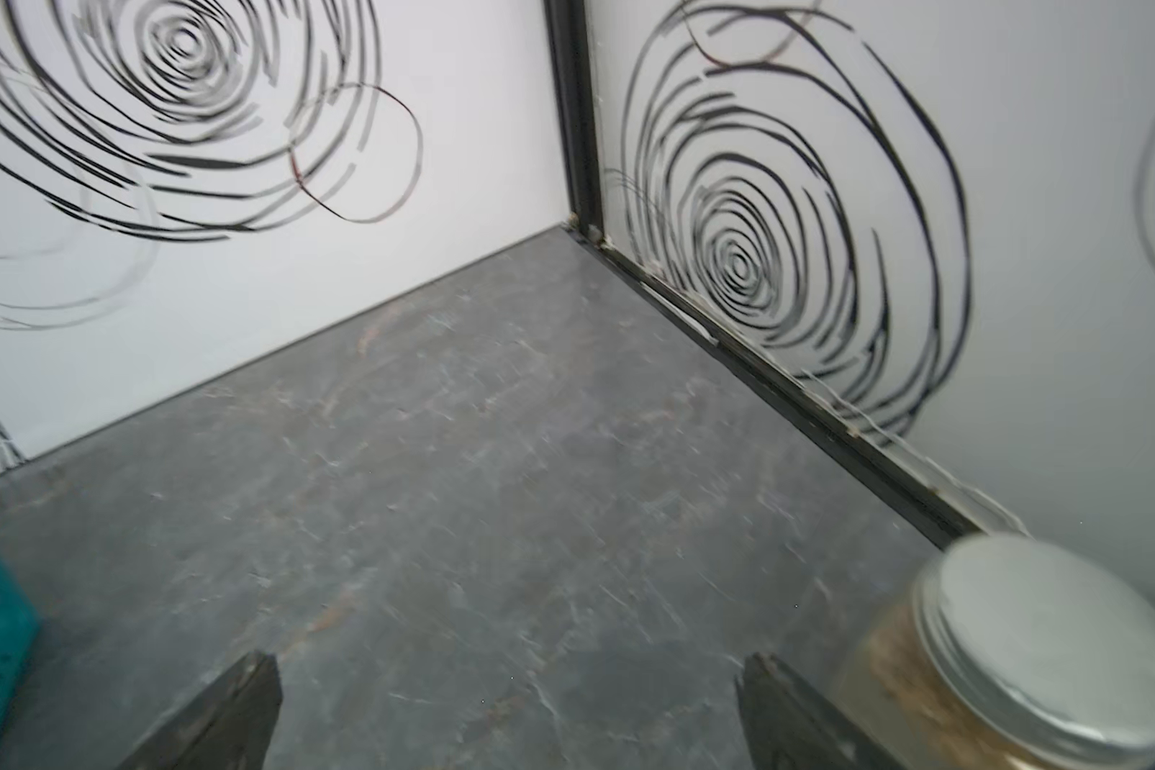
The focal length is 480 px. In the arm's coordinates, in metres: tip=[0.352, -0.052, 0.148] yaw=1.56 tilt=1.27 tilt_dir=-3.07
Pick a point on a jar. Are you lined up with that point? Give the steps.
Jar: at (1045, 654)
Going straight down, the gripper lands at: (606, 752)
Offset right in the picture ≈ 0.109 m
Offset up in the picture ≈ 0.000 m
Picture right, in the arm's axes = (cos(yaw), sin(yaw)) = (cos(1.56), sin(1.56)) = (0.011, 1.000)
Picture up, in the arm's axes = (-sin(yaw), cos(yaw)) = (-1.000, 0.011)
Move = offset right × picture right + offset up × picture up = 0.109 × (0.011, 1.000) + 0.000 × (-1.000, 0.011) = (0.001, 0.109) m
Target = tip + move = (0.352, -0.052) + (0.001, 0.109) = (0.353, 0.057) m
Distance to move = √(0.001² + 0.109²) = 0.109 m
Lined up (within 0.02 m)? 0.109 ≥ 0.02, so no
